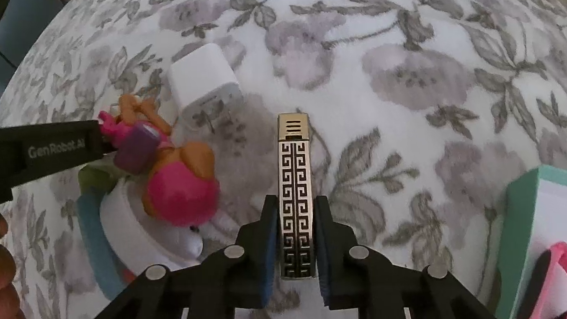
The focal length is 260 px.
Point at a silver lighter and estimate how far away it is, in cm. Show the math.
Location: (294, 174)
Opposite edges: (278, 196), (313, 195)
Size in pixels = √((313 − 278)² + (196 − 195)²) = 35 px
True size ≈ 1.5 cm
Depth = focal length × true size / size in pixels = 260 × 1.5 / 35 = 11.1 cm
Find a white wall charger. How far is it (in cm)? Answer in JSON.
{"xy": [207, 87], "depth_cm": 14.1}
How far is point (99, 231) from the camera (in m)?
0.09
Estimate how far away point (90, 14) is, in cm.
30.6
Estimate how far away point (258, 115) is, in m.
0.16
